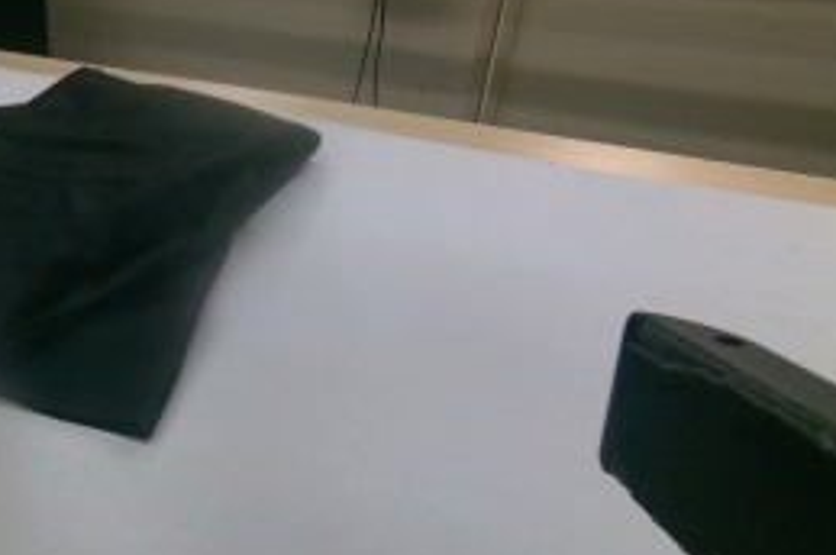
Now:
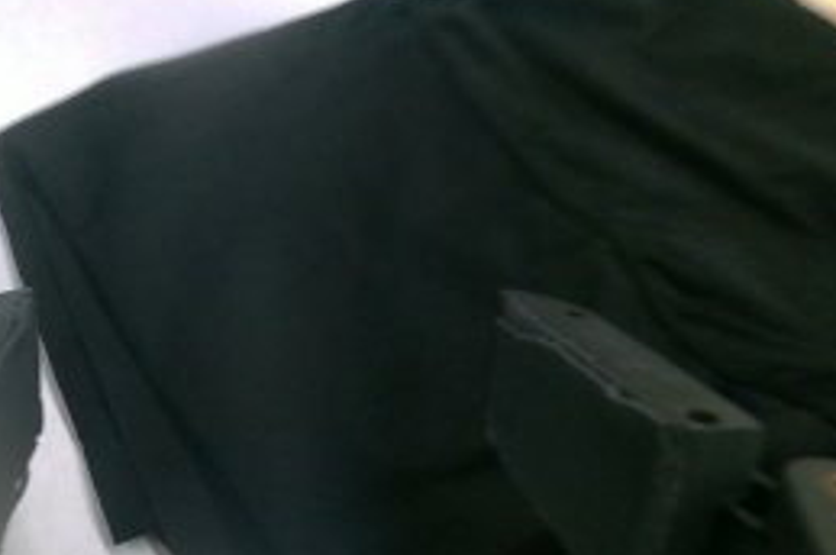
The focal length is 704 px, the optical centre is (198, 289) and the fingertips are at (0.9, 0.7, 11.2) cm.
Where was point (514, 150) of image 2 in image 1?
[17, 170]
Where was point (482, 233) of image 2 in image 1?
[9, 198]
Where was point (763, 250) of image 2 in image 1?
[143, 161]
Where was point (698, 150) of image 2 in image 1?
[104, 141]
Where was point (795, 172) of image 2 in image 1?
[148, 134]
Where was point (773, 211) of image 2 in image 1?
[144, 149]
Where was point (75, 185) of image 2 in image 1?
out of view
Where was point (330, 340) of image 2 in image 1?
out of view
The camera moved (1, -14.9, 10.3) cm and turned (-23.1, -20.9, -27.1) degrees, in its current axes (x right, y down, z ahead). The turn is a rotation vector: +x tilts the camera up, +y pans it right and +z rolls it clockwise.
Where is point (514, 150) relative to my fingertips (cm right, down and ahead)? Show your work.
In image 1: (17, 170)
Lens distortion: small
Corrected for the turn = (17, 170) rotated by (23.1, 20.9, 27.1) degrees = (426, -173)
Parallax in y = -173 - 150 = -323 px
Pixels from centre = -173 - 289 = -462 px
Depth = (focal length * move down - pixels from centre * move ahead) / parallax = (704 * (-14.9) - (-462) * 10.3) / (-323) = (-10489.6 - (-4758.6)) / (-323) = -5731 / (-323) = 17.7 cm
Right of the camera = (x - centre x) * depth / focal length = (514 - 198) * 17.7 / 704 = 7.9 cm
Down from the camera = (y - centre y) * depth / focal length = (150 - 289) * 17.7 / 704 = -3.5 cm
Offset = (right, down, depth) - fingertips = (7.9, -3.5, 17.7) - (0.9, 0.7, 11.2) = (7.0, -4.2, 6.5) cm
If I closed now, would that point be between the fingertips? no
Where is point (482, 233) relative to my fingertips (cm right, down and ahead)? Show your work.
In image 1: (9, 198)
Lens distortion: small
Corrected for the turn = (9, 198) rotated by (23.1, 20.9, 27.1) degrees = (401, -140)
Parallax in y = -140 - 233 = -373 px
Pixels from centre = -140 - 289 = -429 px
Depth = (focal length * move down - pixels from centre * move ahead) / parallax = (704 * (-14.9) - (-429) * 10.3) / (-373) = (-10489.6 - (-4418.7)) / (-373) = -6070.9 / (-373) = 16.3 cm
Right of the camera = (x - centre x) * depth / focal length = (482 - 198) * 16.3 / 704 = 6.6 cm
Down from the camera = (y - centre y) * depth / focal length = (233 - 289) * 16.3 / 704 = -1.3 cm
Offset = (right, down, depth) - fingertips = (6.6, -1.3, 16.3) - (0.9, 0.7, 11.2) = (5.7, -2.0, 5.1) cm
If I closed now, would that point be between the fingertips? no
